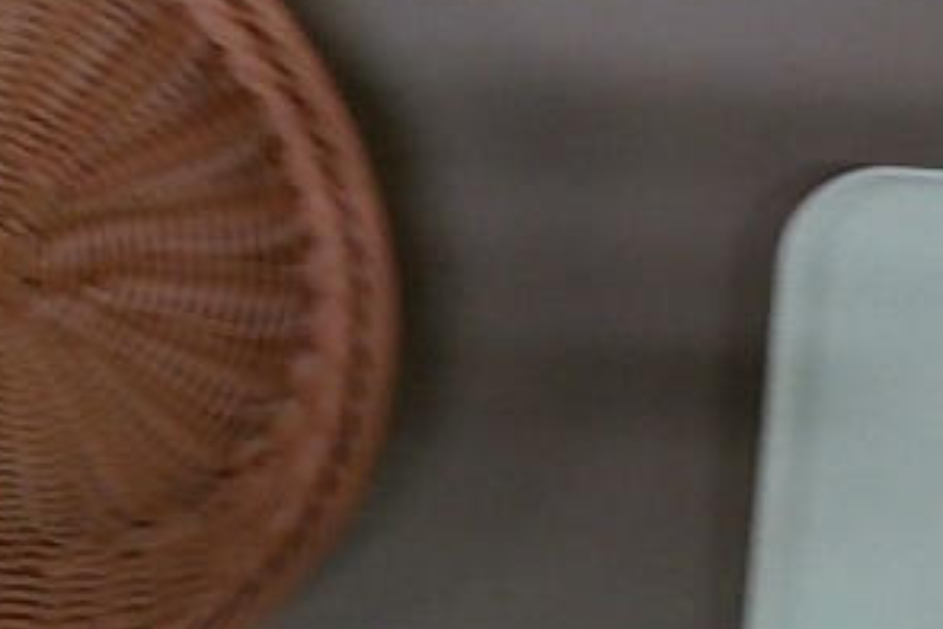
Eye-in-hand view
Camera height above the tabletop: 0.41 m
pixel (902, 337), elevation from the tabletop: 0.00 m
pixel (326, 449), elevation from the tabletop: 0.06 m
